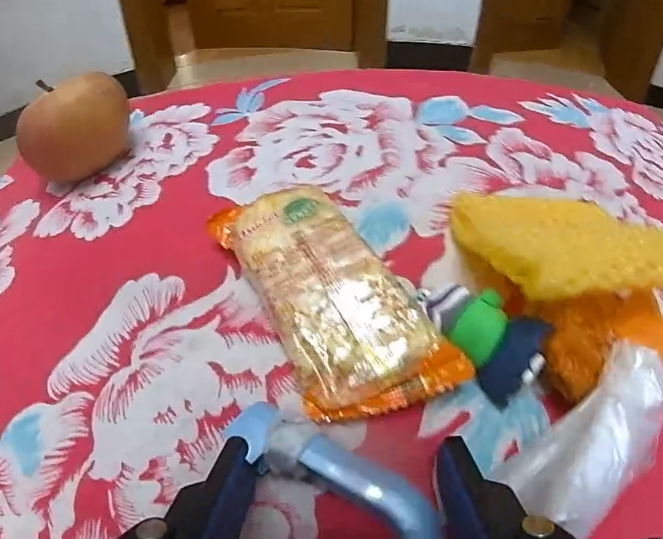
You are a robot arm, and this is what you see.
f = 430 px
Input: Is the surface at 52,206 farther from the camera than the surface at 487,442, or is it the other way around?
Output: The surface at 52,206.
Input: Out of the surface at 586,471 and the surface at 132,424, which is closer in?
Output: The surface at 586,471.
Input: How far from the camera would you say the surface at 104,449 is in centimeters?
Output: Around 12.0cm.
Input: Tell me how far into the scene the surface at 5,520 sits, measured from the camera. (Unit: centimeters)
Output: Around 9.9cm.
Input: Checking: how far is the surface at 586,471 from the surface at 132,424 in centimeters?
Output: Around 13.8cm.
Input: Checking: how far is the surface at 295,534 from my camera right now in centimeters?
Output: Around 10.3cm.
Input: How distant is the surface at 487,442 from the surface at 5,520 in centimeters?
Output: Around 17.3cm.
